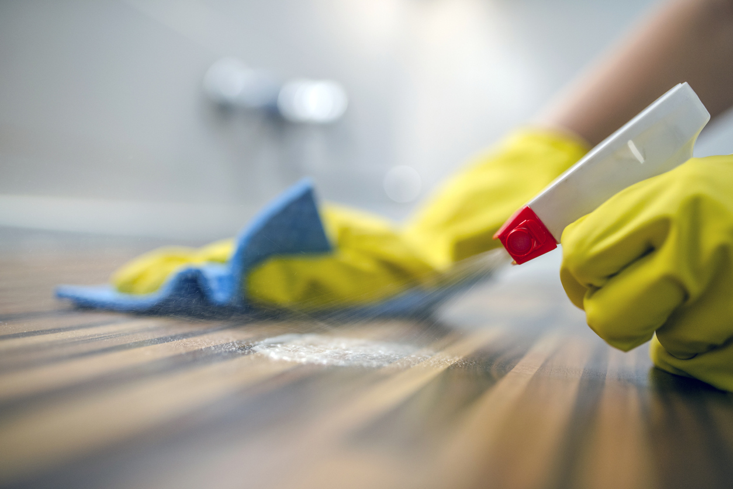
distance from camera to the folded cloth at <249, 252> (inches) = 13.1
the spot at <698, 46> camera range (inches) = 16.2
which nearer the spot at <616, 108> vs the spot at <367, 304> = spot at <367, 304>
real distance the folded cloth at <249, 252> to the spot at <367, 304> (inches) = 3.0
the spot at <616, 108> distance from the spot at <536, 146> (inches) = 2.9
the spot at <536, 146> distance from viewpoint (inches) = 17.4
